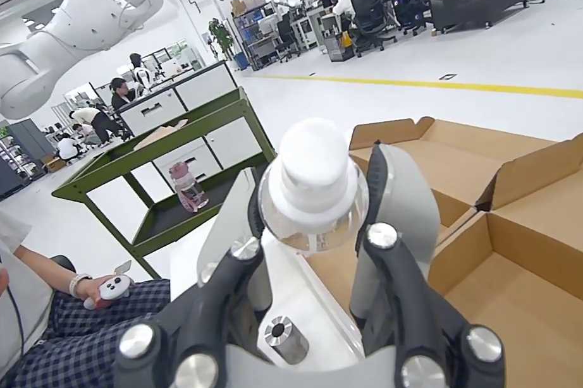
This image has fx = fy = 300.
Does the plain steel cylinder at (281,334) appear to the left or to the right of the bottle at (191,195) in the frame?
right
Should the bottle go down or up in the frame in order to reach the plain steel cylinder?
down
Given a 7.3 centimetres finger opening, is the plain steel cylinder too wide?
no
With respect to the camera, is the plain steel cylinder moved farther or closer when it's brought to the bottle?
farther
